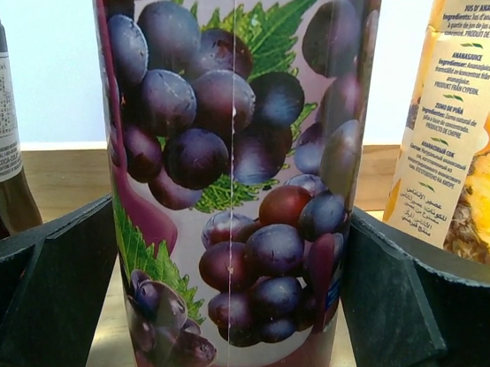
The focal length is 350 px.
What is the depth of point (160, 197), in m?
0.08
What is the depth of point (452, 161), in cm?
14.6
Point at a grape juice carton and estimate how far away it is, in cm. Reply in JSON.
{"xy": [236, 49], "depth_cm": 6.9}
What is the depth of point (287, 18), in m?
0.07
